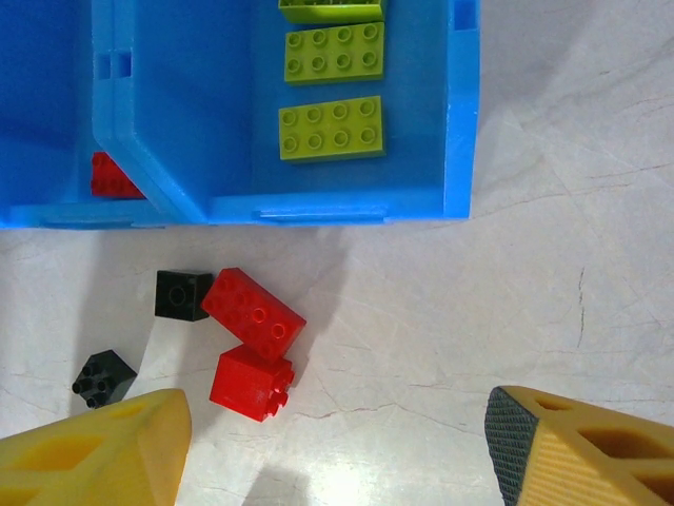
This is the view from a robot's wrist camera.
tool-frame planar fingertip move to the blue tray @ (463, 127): 5 centimetres right / 5 centimetres up.
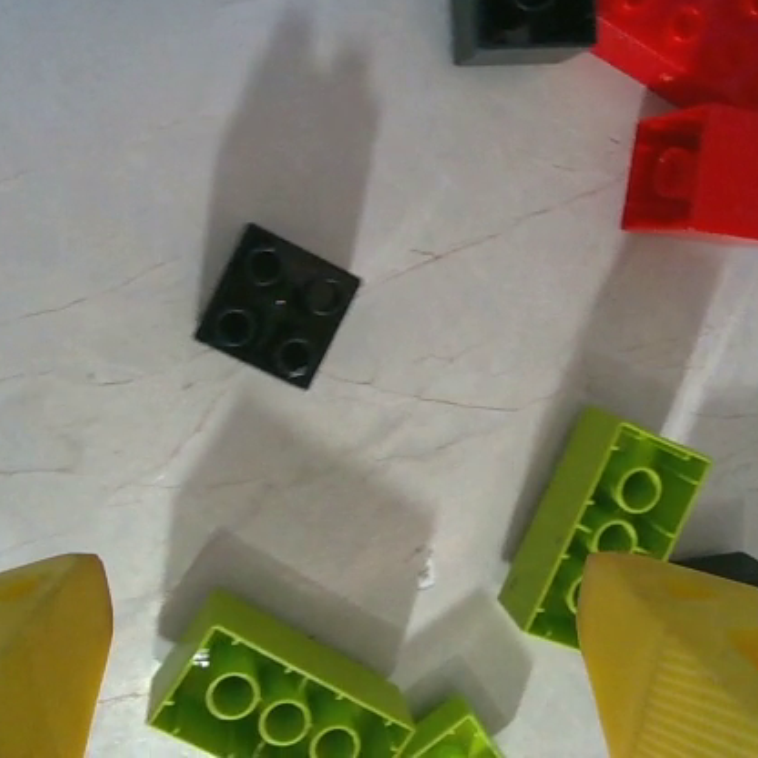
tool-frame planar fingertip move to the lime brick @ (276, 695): 2 centimetres left / 9 centimetres down.
